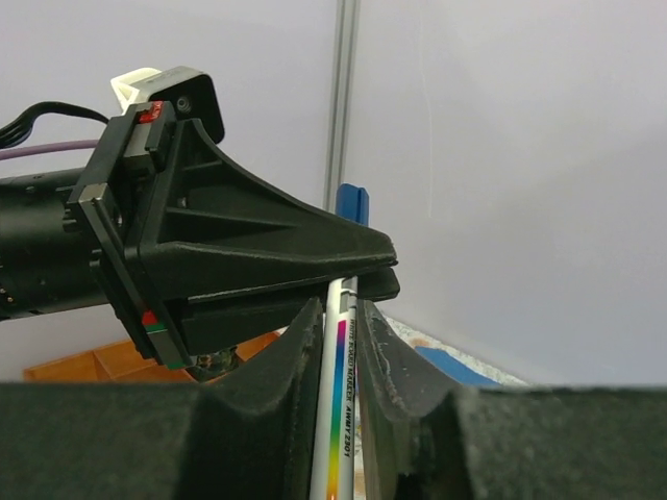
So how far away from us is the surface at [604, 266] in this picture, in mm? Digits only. 638
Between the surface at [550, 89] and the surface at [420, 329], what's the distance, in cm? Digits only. 48.5
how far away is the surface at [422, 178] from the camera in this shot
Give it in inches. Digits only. 32.3
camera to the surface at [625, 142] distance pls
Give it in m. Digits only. 0.591
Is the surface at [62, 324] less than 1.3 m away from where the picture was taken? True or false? True
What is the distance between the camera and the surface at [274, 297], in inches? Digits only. 6.2
